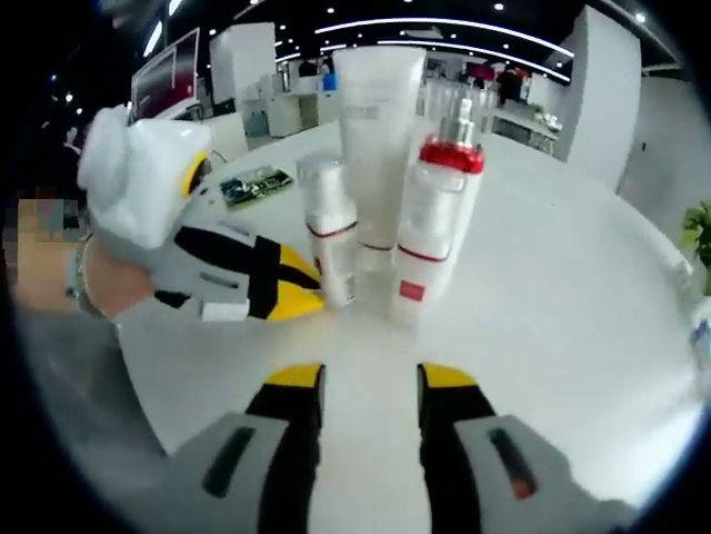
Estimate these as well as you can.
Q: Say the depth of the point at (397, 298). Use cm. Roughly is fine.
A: 15
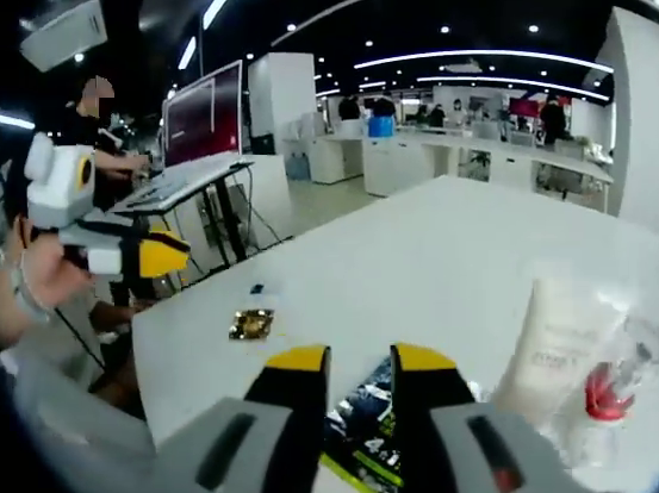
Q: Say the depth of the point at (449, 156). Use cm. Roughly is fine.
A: 278
